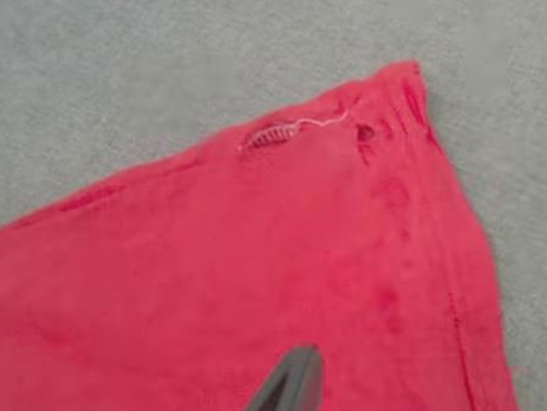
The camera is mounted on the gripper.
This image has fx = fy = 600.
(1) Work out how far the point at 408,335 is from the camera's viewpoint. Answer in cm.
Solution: 21.2
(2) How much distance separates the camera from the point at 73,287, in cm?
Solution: 27.1
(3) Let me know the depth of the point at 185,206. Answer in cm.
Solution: 27.6
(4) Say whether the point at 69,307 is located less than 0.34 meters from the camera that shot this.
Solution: yes
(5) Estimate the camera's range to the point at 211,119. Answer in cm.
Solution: 30.1
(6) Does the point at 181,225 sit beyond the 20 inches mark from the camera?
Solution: no
